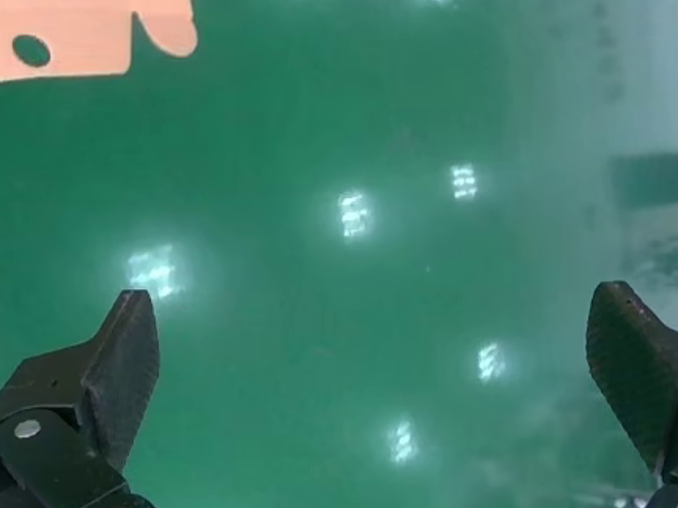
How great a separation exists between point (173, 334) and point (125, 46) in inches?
8.86

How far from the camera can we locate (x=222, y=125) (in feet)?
1.969

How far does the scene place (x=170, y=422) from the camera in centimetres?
54.8

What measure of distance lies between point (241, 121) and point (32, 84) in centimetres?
19.3

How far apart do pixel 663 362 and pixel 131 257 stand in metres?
0.464

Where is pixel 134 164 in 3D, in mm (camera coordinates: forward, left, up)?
(530, 158, 69)

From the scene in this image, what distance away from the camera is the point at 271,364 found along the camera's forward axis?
63.6cm

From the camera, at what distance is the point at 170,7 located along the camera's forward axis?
543mm

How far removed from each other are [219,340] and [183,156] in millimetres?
158

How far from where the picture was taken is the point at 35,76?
1.520 feet

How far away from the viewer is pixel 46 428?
0.322 ft

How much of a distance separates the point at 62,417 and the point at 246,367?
0.514 metres

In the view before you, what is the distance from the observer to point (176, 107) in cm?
56.2

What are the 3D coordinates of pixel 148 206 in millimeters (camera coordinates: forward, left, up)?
(539, 150, 37)

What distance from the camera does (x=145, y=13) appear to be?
523 millimetres

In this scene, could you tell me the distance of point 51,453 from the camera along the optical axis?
9.3 cm

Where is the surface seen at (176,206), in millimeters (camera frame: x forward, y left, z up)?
(560, 133, 38)
